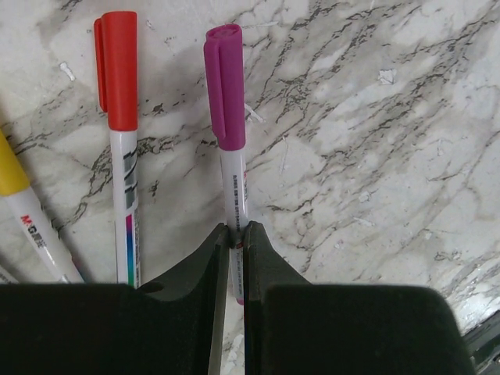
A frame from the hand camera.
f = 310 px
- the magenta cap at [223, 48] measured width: 0.5 inches
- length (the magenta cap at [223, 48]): 1.6 inches
